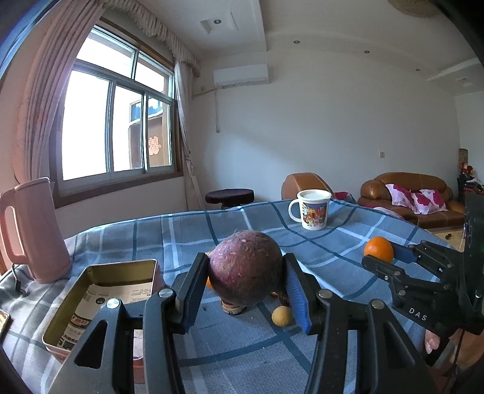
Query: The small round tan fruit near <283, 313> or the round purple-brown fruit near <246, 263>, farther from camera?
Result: small round tan fruit
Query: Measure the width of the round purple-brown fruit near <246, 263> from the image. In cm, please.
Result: 4.6
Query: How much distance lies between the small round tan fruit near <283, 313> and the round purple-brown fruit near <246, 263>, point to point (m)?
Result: 0.139
